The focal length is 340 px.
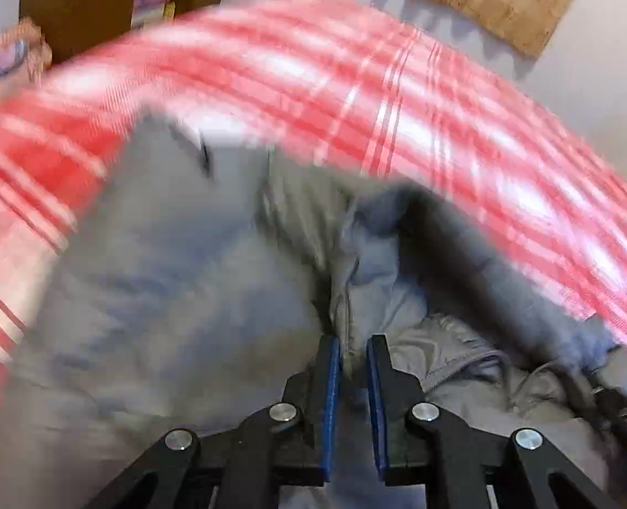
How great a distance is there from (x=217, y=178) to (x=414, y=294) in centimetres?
11.3

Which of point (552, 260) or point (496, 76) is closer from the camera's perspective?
point (552, 260)

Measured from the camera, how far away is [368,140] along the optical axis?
1.023 feet

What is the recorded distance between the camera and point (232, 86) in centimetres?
29.7

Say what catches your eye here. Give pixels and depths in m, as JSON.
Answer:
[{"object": "grey puffer jacket", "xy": [152, 296], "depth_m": 0.125}]

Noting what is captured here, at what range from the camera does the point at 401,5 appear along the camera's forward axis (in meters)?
1.503

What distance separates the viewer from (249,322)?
0.132 m

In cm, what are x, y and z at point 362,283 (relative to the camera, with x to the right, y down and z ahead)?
(2.2, 1.3, 15.0)

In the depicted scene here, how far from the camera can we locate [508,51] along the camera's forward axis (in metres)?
1.456

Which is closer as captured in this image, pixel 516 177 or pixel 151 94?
pixel 151 94

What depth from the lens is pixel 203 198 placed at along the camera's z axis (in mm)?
149

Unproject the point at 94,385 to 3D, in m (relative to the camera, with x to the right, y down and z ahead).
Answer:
(-0.084, 0.049, 0.102)

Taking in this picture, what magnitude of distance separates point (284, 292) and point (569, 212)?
0.479 metres

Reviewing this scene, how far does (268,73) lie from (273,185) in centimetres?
23.4

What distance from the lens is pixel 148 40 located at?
0.326 m

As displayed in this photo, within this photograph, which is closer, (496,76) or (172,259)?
(172,259)

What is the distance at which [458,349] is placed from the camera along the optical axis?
0.495ft

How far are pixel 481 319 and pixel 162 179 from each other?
0.173 m
